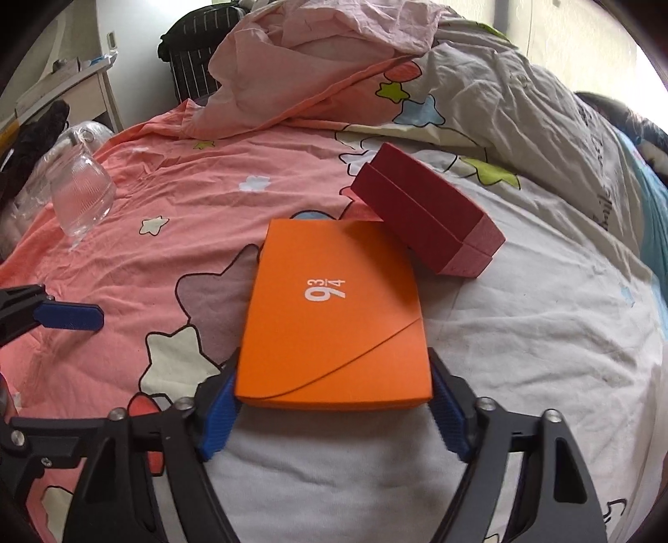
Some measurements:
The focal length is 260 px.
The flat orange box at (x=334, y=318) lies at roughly 10.5 centimetres from the camera.
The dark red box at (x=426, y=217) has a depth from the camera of 10.4 centimetres.
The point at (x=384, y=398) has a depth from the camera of 8.6 centimetres.
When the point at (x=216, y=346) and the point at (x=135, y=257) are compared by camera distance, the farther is the point at (x=135, y=257).
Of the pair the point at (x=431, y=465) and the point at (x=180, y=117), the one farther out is the point at (x=180, y=117).
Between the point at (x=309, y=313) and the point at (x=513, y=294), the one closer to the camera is the point at (x=309, y=313).
